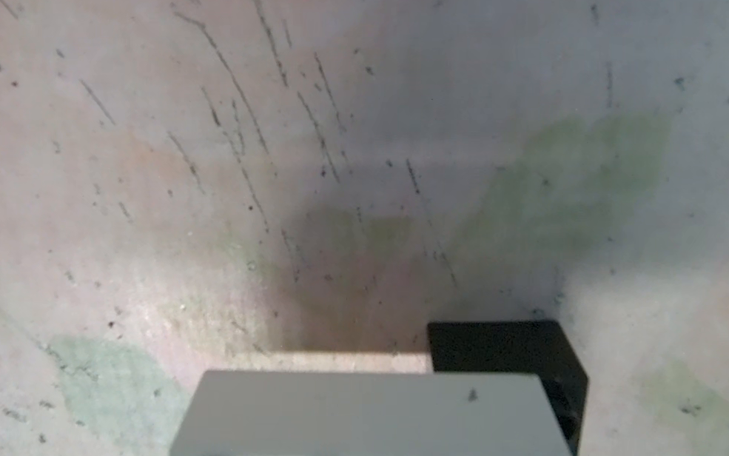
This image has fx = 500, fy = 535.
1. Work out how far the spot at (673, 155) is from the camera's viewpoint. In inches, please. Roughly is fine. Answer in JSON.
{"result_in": 4}
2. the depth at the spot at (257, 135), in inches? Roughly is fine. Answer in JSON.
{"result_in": 4}
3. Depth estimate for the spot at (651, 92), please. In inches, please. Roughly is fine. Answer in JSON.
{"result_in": 4}
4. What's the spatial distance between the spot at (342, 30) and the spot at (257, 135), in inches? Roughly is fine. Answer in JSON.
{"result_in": 1}
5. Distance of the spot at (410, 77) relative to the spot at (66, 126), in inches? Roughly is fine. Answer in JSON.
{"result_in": 3}
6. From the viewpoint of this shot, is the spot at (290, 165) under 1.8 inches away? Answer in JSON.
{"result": false}
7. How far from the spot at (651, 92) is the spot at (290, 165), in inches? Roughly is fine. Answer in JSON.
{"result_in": 3}
